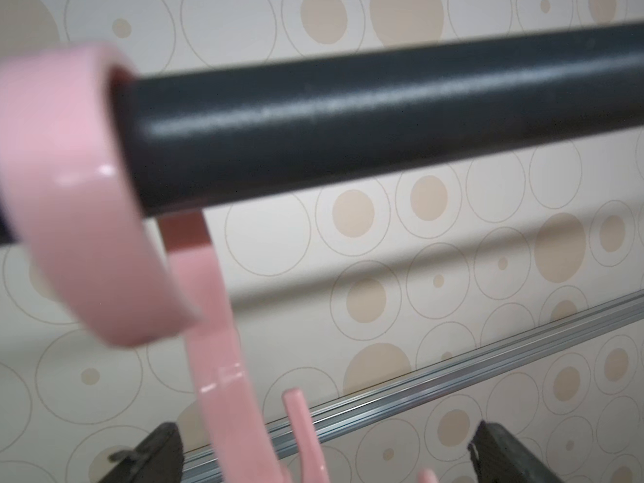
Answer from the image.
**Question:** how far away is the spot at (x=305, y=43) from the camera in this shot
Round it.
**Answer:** Roughly 40 centimetres.

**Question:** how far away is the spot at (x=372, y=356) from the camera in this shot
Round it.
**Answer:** Roughly 44 centimetres.

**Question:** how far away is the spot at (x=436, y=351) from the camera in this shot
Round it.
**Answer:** Roughly 47 centimetres.

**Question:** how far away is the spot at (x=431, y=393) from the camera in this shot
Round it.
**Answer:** Roughly 44 centimetres.

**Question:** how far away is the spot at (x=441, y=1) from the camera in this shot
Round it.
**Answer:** Roughly 43 centimetres.

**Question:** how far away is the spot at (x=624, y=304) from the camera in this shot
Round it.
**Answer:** Roughly 53 centimetres.

